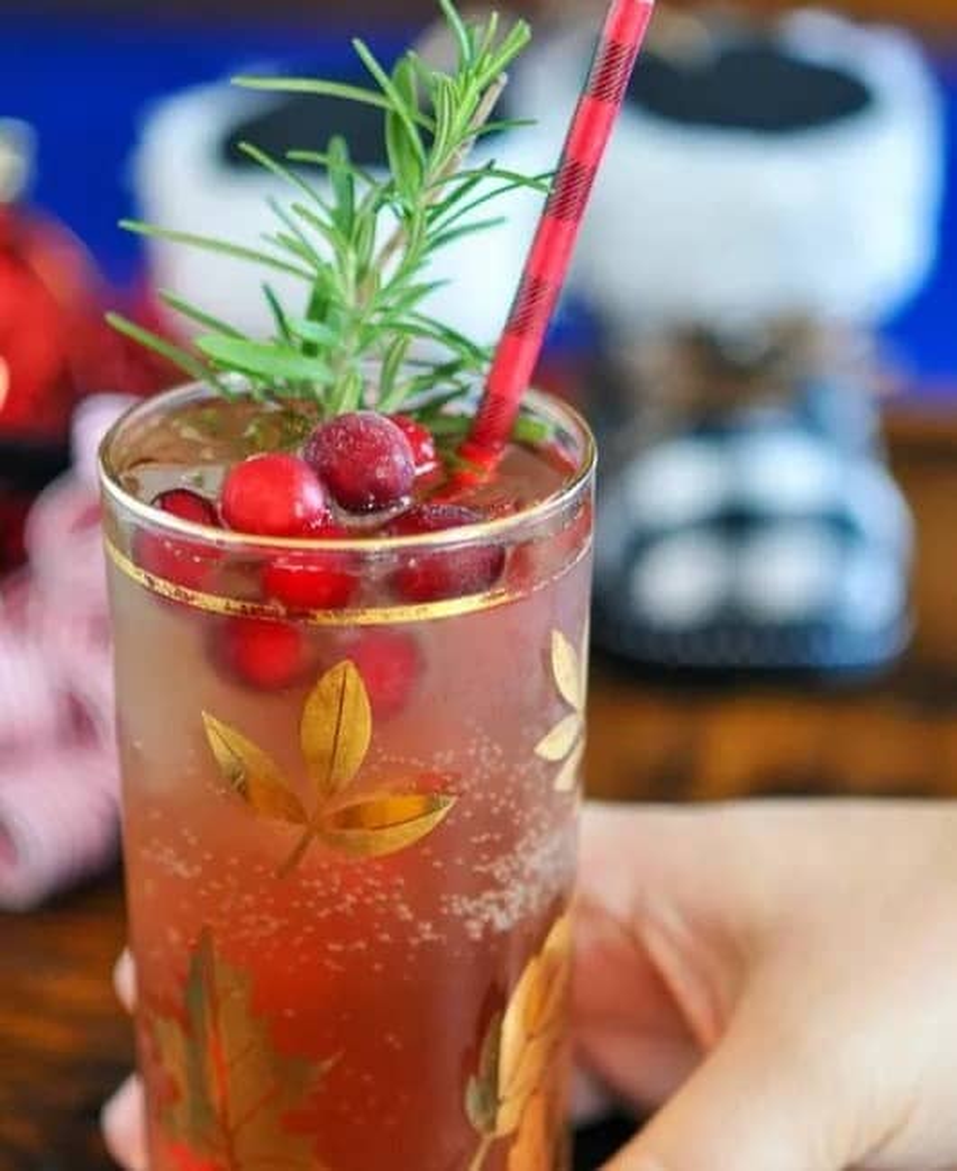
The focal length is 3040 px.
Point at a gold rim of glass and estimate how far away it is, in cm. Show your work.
Pixel: (354, 543)
Opposite edges: (105, 492), (588, 481)
Size in pixels = √((588 - 105)² + (492 - 481)²) = 483 px
True size ≈ 6.9 cm
Distance from the camera = focal length · true size / size in pixels = 3040 · 6.9 / 483 = 43.4 cm
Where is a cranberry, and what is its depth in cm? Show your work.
Pixel: (446, 562)
Opposite edges: (393, 525), (491, 586)
Size in pixels = √((491 - 393)² + (586 - 525)²) = 115 px
True size ≈ 1.6 cm
Distance from the camera = focal length · true size / size in pixels = 3040 · 1.6 / 115 = 42.3 cm
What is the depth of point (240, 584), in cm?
42.7
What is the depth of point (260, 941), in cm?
44.9
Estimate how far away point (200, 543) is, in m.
0.427
